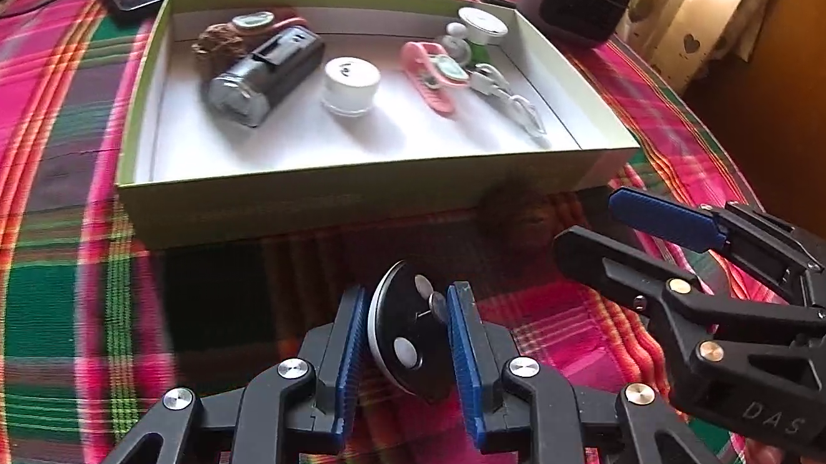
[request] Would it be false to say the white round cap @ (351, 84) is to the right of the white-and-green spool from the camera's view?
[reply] Yes.
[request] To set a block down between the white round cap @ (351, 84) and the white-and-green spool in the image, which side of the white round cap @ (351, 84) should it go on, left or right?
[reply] Right.
